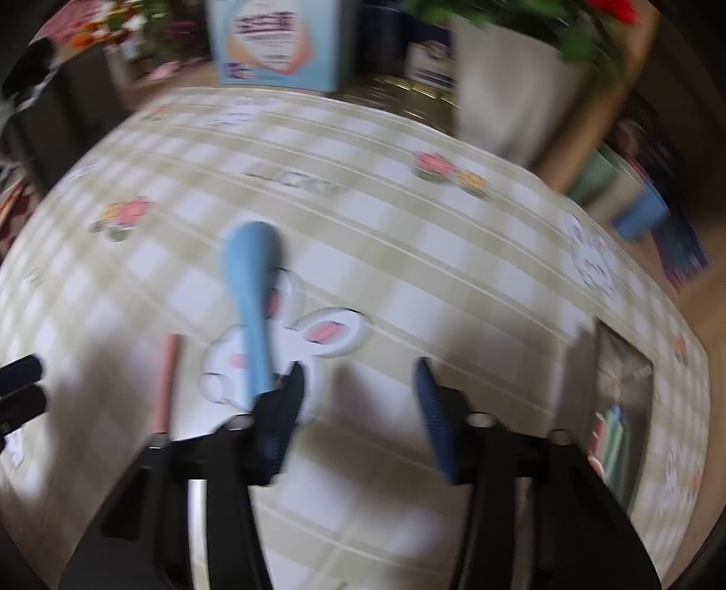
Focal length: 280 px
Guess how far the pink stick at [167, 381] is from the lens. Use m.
Approx. 0.138m.
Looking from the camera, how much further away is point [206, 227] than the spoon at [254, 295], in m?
Approx. 0.030m.
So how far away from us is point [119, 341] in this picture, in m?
Approx. 0.143m.
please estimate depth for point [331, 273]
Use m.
Approx. 0.181m.
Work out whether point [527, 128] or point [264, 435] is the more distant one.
Point [527, 128].
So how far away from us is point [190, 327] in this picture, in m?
Approx. 0.156m.
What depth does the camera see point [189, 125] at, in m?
Approx. 0.268m.
